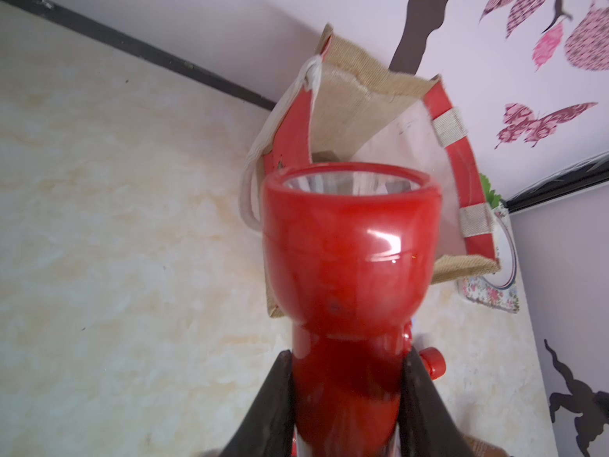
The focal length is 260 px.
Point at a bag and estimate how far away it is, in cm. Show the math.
Pixel: (356, 112)
Edges: (267, 119), (480, 184)
Span in the image = √((480 - 267)² + (184 - 119)²) = 223 px
Physical span ≈ 26.4 cm
Distance from the camera = focal length · physical span / span in the image = 260 · 26.4 / 223 = 30.8 cm
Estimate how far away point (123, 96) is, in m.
0.357
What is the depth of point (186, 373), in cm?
30.8
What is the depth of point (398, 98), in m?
0.338
